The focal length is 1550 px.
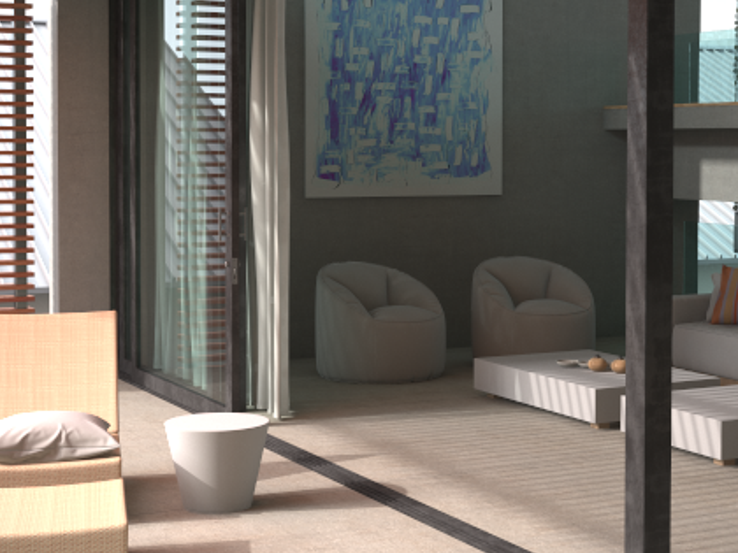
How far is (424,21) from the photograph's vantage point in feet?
40.0

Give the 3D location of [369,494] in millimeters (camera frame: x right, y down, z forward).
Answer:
(9, 1024, 7407)

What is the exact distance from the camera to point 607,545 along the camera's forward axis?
641 cm

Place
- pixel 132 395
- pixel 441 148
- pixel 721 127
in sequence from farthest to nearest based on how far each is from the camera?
pixel 441 148, pixel 721 127, pixel 132 395

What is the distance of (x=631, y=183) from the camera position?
5.60m

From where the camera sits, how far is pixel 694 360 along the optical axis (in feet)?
34.4

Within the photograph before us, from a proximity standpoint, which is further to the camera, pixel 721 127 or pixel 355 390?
pixel 721 127

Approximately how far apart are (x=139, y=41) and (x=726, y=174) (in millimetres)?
4640

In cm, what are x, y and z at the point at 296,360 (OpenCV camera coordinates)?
(-54, 63, 1188)

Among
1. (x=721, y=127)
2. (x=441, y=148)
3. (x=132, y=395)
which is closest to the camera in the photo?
(x=132, y=395)

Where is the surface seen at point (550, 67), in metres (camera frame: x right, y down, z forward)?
(1.51, -1.73, 12.74)

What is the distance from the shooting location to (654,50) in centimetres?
549

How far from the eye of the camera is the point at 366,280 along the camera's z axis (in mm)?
11180

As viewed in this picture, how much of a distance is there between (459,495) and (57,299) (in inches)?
188

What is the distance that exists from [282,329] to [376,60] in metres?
3.36

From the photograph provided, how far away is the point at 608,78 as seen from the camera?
42.6 ft

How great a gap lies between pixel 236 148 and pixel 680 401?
290 cm

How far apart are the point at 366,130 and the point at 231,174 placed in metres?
3.20

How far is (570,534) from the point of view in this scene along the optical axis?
6594 millimetres

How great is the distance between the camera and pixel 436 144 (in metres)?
12.3

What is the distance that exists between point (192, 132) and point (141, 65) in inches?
45.2

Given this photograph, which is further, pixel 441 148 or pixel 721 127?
pixel 441 148
